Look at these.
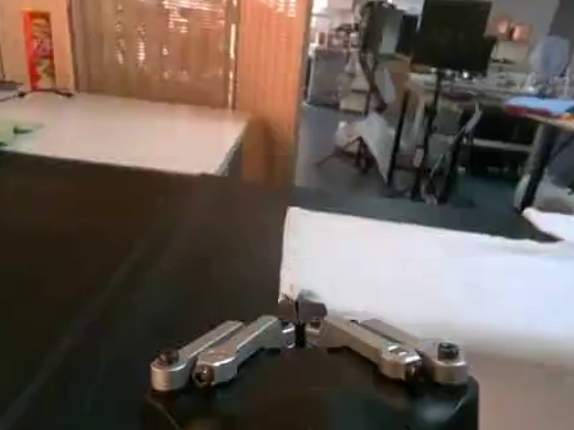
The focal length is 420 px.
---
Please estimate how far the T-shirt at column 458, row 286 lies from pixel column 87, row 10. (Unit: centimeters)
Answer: My estimate is 131.5 centimeters.
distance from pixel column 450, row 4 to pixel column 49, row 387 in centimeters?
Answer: Estimated: 240.6 centimeters.
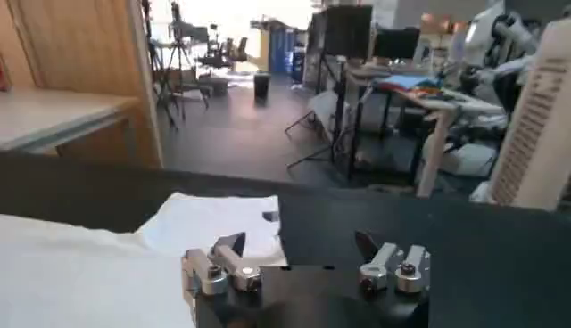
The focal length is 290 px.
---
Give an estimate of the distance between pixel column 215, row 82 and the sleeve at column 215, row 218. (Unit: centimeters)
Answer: Best guess: 535.7 centimeters.
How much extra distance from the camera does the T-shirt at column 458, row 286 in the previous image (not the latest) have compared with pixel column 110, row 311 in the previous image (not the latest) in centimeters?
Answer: 8.4 centimeters.
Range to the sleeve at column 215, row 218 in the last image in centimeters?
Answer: Close to 43.4 centimeters.
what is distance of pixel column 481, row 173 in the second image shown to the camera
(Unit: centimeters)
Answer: Approximately 262.5 centimeters.
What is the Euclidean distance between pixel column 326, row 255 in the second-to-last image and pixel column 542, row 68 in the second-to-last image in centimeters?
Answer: It's about 455.2 centimeters.
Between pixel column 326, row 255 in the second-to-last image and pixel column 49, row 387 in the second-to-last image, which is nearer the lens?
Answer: pixel column 49, row 387 in the second-to-last image
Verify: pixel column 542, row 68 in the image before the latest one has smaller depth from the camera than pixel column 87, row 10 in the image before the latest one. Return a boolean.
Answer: false
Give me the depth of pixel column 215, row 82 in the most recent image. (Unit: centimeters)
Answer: It's 537.8 centimeters away.
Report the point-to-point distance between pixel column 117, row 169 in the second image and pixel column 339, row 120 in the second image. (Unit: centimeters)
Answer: Looks like 192.7 centimeters.
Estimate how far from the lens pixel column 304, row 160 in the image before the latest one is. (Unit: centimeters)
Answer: Roughly 376.6 centimeters.
